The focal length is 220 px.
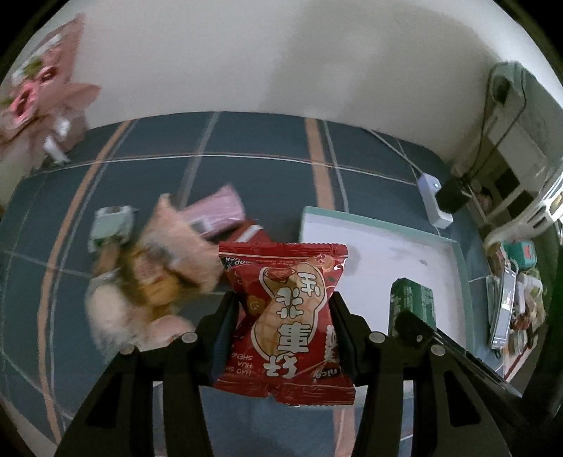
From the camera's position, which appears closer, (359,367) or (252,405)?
(359,367)

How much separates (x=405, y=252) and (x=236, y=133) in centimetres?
36.9

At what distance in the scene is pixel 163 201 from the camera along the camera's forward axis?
0.664 ft

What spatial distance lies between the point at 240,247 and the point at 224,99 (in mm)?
419

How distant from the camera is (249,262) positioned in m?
0.108

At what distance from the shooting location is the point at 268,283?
0.332 feet

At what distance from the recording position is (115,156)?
1.011 feet

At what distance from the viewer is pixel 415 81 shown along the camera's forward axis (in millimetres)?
316

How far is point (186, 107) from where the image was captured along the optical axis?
379mm

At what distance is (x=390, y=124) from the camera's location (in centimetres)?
43.7

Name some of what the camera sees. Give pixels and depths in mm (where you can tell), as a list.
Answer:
- white tray [454, 260]: 307 mm
- red peanut snack packet [285, 316]: 90 mm
- pink flower bouquet [39, 95]

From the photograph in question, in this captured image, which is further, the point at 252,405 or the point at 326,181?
the point at 326,181

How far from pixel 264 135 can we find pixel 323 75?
0.608 ft

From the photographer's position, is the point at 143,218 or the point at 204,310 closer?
the point at 204,310

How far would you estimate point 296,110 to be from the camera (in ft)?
1.374

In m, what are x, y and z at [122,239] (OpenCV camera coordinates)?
(-0.200, -0.003, 0.222)

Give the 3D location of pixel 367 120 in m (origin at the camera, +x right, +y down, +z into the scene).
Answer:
(0.212, -0.293, 0.435)

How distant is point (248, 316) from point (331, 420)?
0.683 ft
